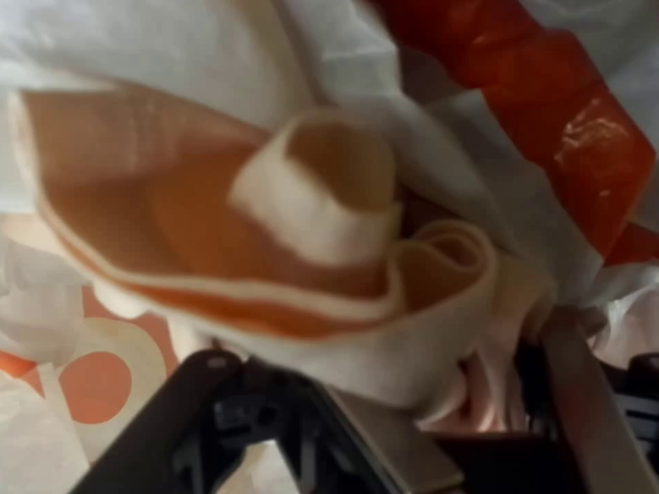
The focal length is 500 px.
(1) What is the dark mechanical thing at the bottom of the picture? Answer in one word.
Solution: Gripper
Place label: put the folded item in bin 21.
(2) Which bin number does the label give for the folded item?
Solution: Bin 21
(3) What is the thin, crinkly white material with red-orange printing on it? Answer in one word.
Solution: Plastic
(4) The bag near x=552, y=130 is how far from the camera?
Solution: Roughly 4 inches.
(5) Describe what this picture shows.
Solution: A close-up view shows a cream-coloured, folded and curled sheet of soft material with an orange-brown tint inside its folds. Around it is crinkled white plastic with red-orange printing. Dark mechanical gripper parts reach in from the bottom of the picture.
